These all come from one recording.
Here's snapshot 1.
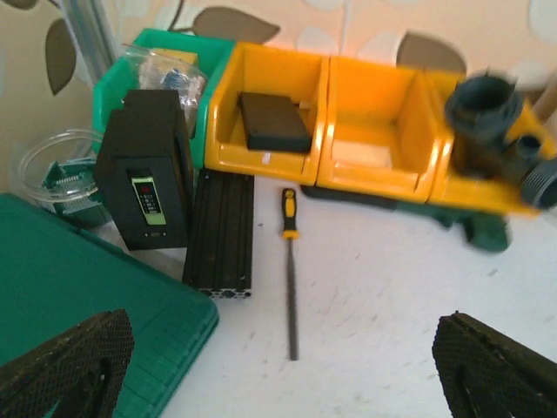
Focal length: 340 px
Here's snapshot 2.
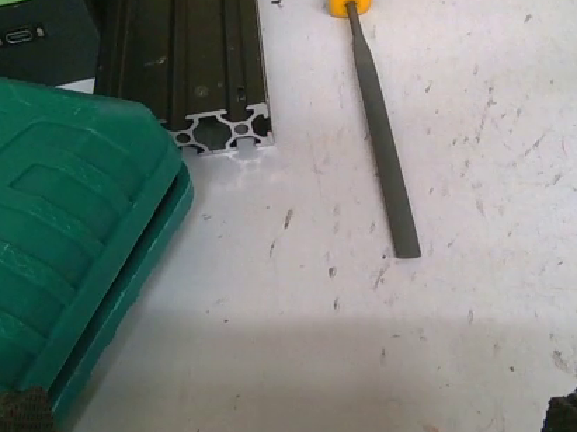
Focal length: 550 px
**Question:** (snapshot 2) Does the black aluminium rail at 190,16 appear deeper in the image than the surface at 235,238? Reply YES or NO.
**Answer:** YES

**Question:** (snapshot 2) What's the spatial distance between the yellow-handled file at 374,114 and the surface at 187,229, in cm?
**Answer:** 7.6

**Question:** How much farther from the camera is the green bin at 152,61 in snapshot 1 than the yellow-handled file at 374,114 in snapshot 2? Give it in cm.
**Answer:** 20.3

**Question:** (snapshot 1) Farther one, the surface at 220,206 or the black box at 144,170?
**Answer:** surface at 220,206

